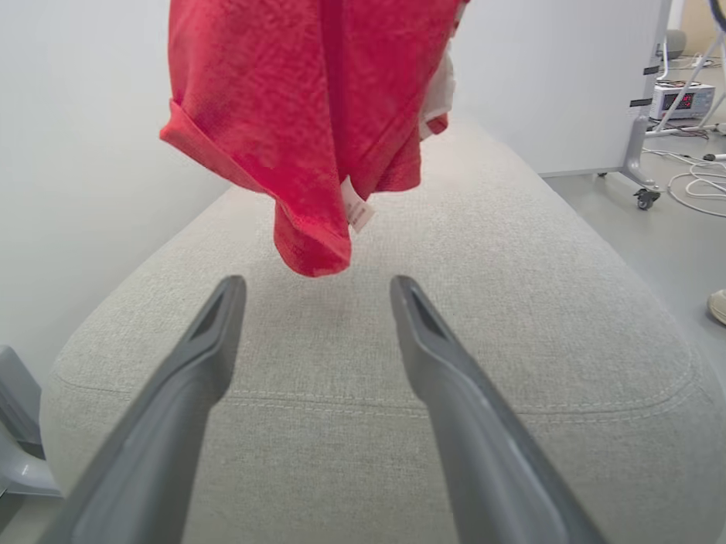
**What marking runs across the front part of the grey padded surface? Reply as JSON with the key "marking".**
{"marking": "a line of stitching"}

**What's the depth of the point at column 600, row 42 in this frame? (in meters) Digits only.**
1.123

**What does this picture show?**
A red cloth with a white tag hangs above a grey fabric-covered surface, with two gripper fingers in the foreground and a panel on wheels and some equipment in the background.

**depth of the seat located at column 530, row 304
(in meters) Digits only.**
0.284

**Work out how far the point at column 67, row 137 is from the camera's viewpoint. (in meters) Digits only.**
0.600

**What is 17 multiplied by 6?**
It's 102

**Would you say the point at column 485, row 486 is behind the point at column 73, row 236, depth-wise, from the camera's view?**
No

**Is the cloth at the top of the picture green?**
No, the cloth is red.

